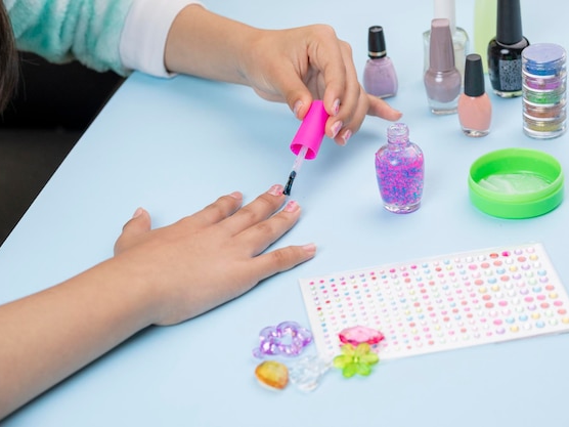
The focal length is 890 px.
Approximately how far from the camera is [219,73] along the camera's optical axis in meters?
1.16

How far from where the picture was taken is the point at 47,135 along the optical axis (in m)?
1.47

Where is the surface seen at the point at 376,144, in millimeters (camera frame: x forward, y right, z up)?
(1025, 105, 79)

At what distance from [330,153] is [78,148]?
1.02 feet

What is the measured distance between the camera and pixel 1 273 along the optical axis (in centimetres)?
90

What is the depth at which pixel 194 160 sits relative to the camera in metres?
1.04

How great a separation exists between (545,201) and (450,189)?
0.34ft

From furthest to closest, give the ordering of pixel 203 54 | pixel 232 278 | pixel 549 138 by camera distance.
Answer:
pixel 203 54, pixel 549 138, pixel 232 278

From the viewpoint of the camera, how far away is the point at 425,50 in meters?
1.09

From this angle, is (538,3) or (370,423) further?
(538,3)

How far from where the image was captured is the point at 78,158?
1.07 metres

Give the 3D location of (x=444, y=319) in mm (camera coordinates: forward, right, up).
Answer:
(757, 136, -90)

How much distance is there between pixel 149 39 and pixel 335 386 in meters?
0.65

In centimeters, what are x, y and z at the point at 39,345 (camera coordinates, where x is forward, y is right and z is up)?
(75, -21, -11)

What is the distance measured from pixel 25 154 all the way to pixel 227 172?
0.55 meters

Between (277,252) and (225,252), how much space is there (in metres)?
0.05

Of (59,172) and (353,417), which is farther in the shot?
(59,172)

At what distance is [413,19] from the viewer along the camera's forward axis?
1.23 m

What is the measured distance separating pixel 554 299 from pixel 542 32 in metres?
0.51

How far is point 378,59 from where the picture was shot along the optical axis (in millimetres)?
1076

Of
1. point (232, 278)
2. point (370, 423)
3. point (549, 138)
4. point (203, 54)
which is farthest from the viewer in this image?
point (203, 54)

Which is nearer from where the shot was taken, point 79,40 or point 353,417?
point 353,417

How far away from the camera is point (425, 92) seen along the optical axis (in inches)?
43.1
